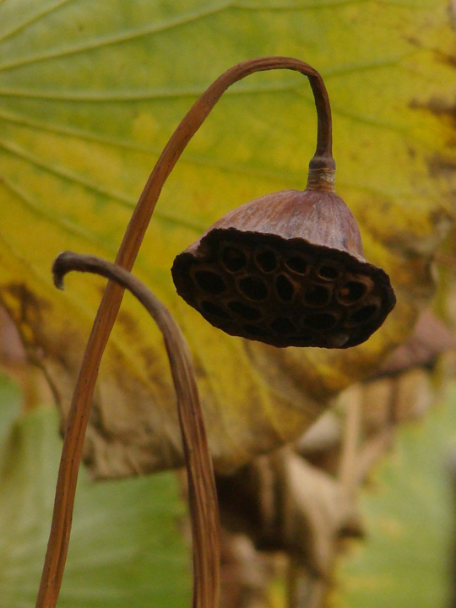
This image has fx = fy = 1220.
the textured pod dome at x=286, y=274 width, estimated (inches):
3.5
